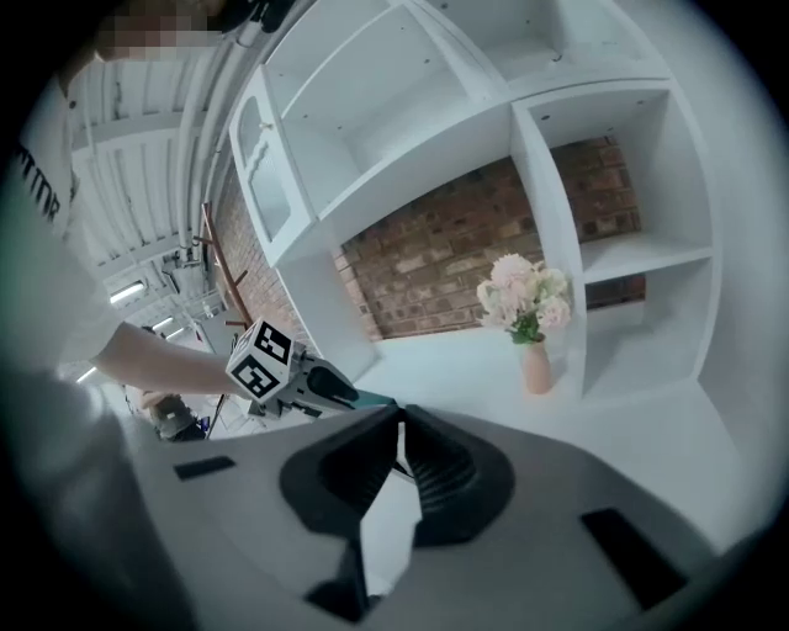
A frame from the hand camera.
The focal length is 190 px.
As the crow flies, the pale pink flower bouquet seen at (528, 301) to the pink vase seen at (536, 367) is 18.9 cm.
